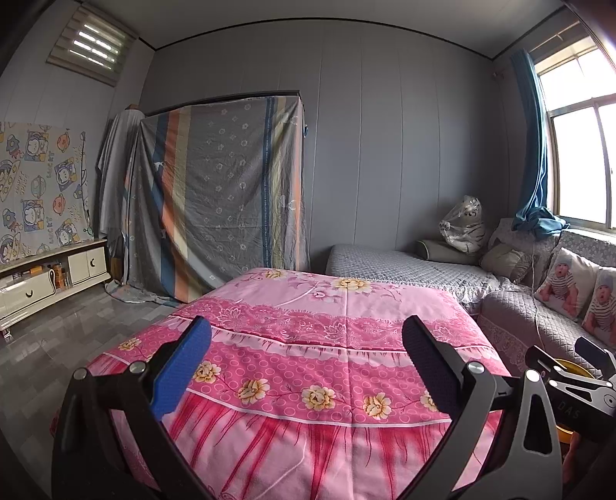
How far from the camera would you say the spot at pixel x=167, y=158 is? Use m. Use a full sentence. The depth of the spot at pixel x=167, y=158 is 1.577 m.
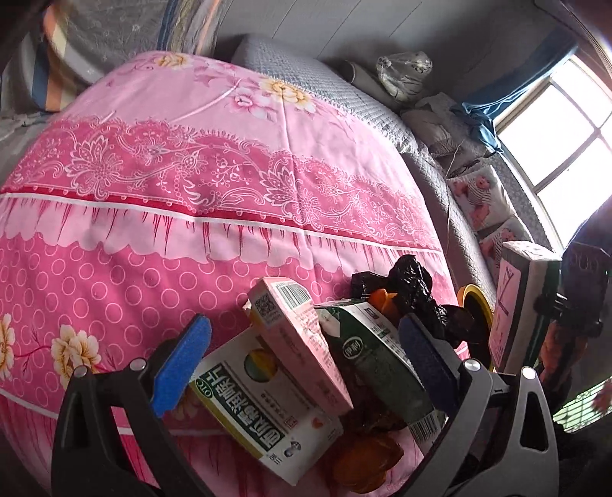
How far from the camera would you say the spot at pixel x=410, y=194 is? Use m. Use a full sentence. The depth of the spot at pixel x=410, y=194 is 0.438 m.
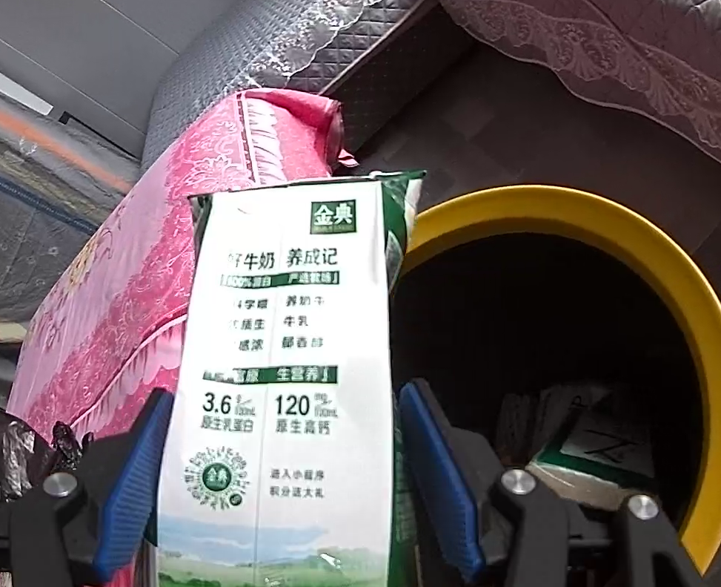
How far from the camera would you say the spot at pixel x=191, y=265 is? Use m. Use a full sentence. The depth of the spot at pixel x=191, y=265 is 0.405 m.
